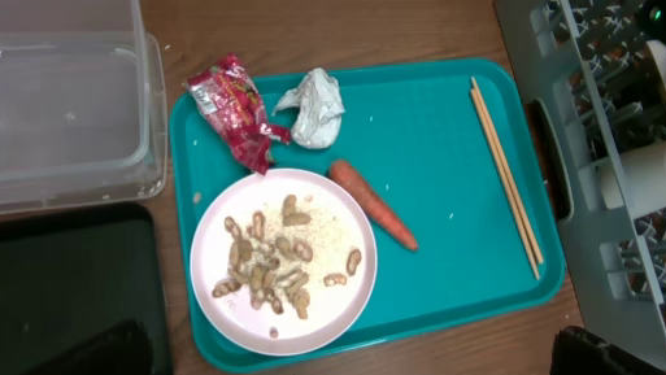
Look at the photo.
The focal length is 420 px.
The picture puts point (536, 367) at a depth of 457mm.
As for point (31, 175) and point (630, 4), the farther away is point (630, 4).
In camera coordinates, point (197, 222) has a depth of 444mm.
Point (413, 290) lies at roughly 456mm from the camera.
